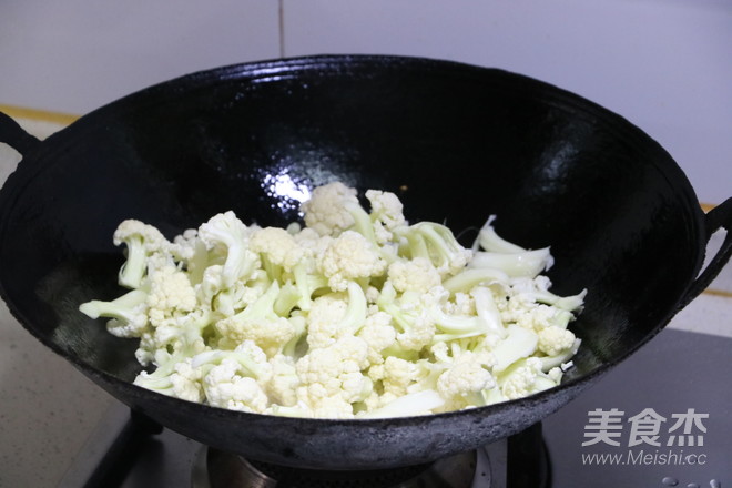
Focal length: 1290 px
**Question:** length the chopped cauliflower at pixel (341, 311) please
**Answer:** The object referred to as the chopped cauliflower at pixel (341, 311) is roughly 24.6 cm long.

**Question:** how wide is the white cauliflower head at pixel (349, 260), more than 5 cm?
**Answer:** No

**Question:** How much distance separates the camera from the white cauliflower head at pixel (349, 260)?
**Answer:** The white cauliflower head at pixel (349, 260) lies at roughly 65.3 cm from the camera.

